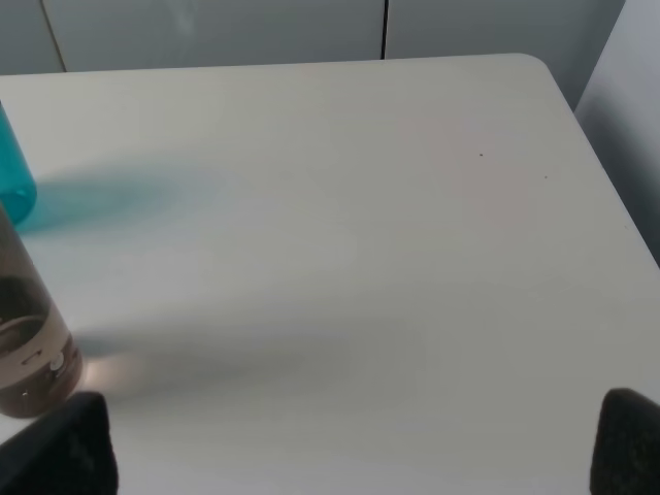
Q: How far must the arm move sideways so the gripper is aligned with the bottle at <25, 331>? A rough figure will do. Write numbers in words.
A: Sixteen centimetres left.
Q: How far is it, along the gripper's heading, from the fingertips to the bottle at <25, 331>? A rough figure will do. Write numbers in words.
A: Twenty centimetres.
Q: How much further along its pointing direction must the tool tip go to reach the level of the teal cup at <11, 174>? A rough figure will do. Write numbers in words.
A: Thirty-eight centimetres.
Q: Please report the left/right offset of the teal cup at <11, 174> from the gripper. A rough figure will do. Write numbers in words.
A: Twenty-four centimetres left.
